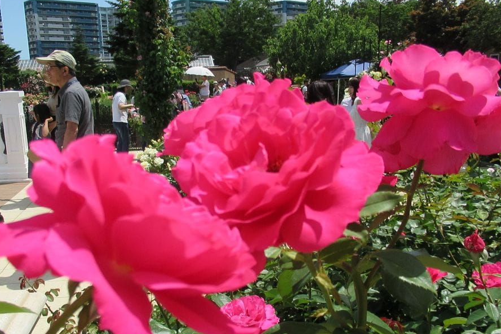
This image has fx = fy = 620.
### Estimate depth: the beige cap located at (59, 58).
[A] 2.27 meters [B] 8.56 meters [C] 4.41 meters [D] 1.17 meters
C

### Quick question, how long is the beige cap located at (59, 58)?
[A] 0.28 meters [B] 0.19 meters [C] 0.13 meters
A

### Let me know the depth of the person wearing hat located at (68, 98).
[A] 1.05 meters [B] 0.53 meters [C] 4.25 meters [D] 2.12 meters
C

